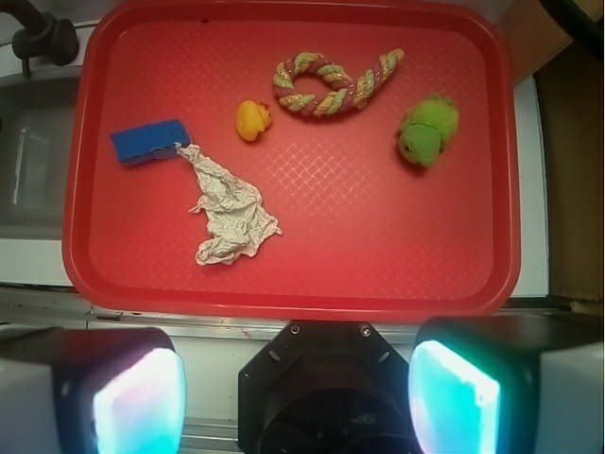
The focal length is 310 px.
- Is the spot at column 204, row 16 in excess of 60 cm from the lens? True or false?
- False.
- Is the green animal at column 426, row 131 in excess of 20 cm from the lens? True or false?
- True.
- Is the red tray at column 303, row 284 in excess of 66 cm from the lens? True or false?
- False.
- Is the spot at column 250, row 276 in excess of 10 cm from the lens? True or false?
- True.
- Is the spot at column 35, row 238 in excess of 50 cm from the lens? True or false?
- False.
- Is the spot at column 271, row 72 in excess of 40 cm from the lens? True or false?
- False.
- What depth would a depth sensor at the camera report for the spot at column 184, row 240?
- 28.5 cm.
- Let me know whether the spot at column 341, row 323 is farther from the camera than 11 cm. True or false?
- True.
